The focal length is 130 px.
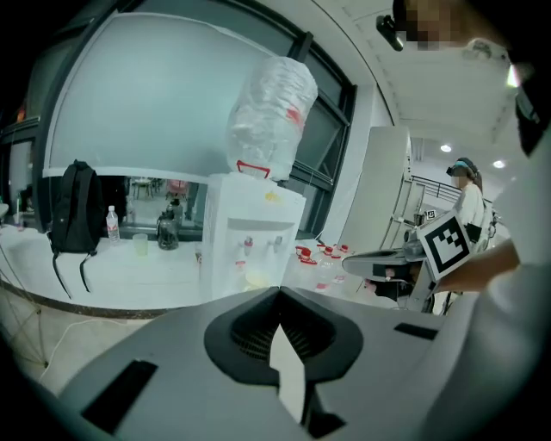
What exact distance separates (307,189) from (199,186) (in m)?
1.311

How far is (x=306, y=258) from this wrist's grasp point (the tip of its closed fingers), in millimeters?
721

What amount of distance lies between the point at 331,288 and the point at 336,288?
0.305 ft

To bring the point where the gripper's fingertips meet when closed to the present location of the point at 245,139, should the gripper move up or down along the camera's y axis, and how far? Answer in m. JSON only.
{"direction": "up", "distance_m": 0.290}

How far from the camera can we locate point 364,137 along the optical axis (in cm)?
115.1

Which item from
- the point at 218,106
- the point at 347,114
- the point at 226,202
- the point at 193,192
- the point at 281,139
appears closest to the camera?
the point at 226,202

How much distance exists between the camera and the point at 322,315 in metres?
0.062

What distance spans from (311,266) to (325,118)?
1541 mm

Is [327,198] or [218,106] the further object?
[327,198]

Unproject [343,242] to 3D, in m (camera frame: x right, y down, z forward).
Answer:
(0.740, 0.239, 1.341)

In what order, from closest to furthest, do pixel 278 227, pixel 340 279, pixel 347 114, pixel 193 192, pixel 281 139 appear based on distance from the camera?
pixel 281 139
pixel 278 227
pixel 193 192
pixel 340 279
pixel 347 114

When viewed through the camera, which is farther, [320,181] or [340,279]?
[320,181]

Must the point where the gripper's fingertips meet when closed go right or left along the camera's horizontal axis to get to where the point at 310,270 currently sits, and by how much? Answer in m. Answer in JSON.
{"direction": "right", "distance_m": 0.200}

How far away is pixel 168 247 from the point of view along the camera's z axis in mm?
600

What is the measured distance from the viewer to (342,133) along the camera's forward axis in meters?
1.314

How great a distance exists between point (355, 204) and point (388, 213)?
1.136 feet

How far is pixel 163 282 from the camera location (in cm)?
49.4

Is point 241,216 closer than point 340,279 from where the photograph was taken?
Yes

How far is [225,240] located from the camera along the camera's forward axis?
1.198 ft

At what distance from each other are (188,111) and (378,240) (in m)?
1.819

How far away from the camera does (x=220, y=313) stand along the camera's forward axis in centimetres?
6.4

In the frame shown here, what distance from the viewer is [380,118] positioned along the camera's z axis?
3.986ft

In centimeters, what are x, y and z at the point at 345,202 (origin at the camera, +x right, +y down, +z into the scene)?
(76.0, -20.1, 134.1)

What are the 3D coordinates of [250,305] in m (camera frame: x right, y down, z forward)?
(-0.017, 0.055, 0.075)

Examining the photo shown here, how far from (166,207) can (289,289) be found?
1124mm

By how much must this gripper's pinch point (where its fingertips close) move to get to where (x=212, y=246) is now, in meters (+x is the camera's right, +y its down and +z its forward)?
(-0.187, 0.018, 0.224)

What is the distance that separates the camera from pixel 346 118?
1.229 m
